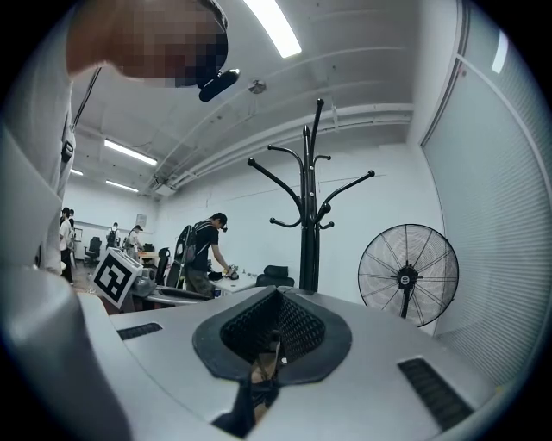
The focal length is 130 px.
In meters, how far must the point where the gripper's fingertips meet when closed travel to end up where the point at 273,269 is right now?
1.675

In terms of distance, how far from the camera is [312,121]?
52.07 inches

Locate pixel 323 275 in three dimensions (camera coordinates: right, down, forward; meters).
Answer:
(0.557, 0.668, 1.468)

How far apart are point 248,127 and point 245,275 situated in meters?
2.629

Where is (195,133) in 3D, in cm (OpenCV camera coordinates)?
(-189.3, -200.7, 238.8)

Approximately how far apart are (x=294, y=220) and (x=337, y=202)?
61.8 cm

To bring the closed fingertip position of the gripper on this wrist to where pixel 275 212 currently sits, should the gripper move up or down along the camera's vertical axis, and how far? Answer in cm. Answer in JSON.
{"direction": "up", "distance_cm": 17.5}

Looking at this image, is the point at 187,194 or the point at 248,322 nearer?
the point at 248,322

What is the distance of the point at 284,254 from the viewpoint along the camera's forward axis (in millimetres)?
1744

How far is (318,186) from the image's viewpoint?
67.67 inches

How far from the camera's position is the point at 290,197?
1878 mm

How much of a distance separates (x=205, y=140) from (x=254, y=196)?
1.867 m

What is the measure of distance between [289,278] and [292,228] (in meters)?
0.656

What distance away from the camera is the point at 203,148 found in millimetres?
2512

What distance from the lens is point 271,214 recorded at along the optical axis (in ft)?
6.423

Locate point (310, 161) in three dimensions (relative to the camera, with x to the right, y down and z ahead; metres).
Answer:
(0.110, -0.192, 0.395)

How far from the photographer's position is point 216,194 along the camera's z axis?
8.808 ft

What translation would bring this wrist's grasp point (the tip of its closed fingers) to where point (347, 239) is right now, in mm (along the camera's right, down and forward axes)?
(834, 177, 1319)

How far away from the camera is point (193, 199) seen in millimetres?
3148

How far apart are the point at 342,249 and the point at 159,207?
7.043 m

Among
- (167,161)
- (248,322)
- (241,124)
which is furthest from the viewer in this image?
(167,161)

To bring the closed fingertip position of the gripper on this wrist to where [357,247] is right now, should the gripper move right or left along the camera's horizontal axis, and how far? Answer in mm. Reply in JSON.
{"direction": "right", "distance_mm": 934}

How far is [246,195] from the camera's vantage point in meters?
2.271

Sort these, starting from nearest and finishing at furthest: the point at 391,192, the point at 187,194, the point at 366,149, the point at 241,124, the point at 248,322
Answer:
the point at 248,322 < the point at 391,192 < the point at 366,149 < the point at 241,124 < the point at 187,194

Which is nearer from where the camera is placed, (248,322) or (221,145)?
(248,322)

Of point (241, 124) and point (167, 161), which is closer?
point (241, 124)

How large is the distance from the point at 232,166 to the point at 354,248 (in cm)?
273.2
